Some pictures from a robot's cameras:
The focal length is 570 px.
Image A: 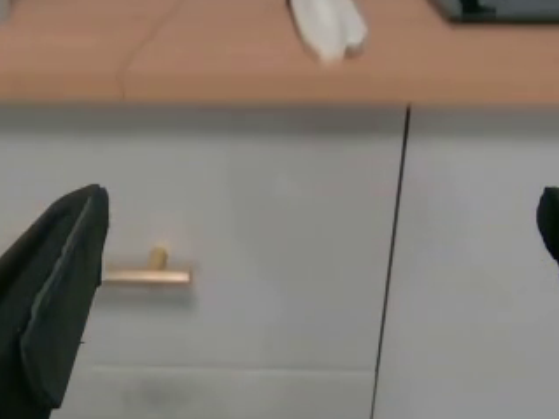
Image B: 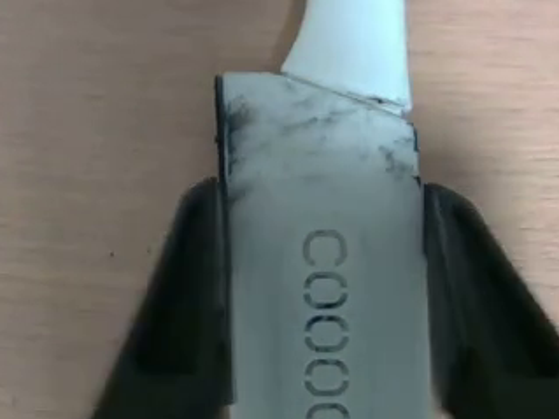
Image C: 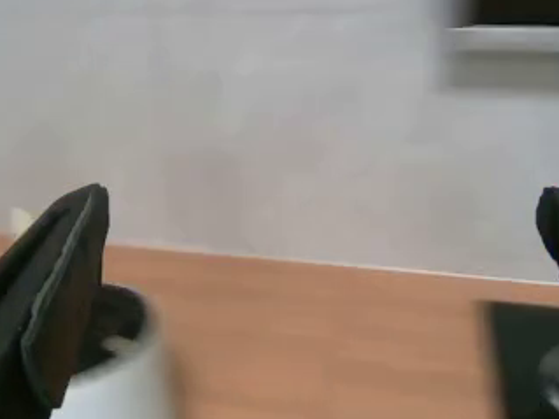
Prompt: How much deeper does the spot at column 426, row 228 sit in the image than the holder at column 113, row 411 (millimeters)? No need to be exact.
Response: 464 mm

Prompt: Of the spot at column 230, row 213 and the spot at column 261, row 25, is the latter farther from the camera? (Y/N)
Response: N

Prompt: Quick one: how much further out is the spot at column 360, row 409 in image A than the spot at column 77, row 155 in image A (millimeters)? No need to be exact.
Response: 157 mm

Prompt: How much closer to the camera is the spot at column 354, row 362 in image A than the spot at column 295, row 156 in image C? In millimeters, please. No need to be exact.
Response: 429 mm

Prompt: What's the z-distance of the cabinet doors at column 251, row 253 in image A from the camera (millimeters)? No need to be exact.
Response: 405 mm

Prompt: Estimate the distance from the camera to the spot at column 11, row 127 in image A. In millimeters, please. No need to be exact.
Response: 341 mm

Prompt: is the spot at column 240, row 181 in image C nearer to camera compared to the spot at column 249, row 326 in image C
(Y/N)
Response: N

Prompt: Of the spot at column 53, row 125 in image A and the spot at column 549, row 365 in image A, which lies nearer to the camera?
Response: the spot at column 53, row 125 in image A

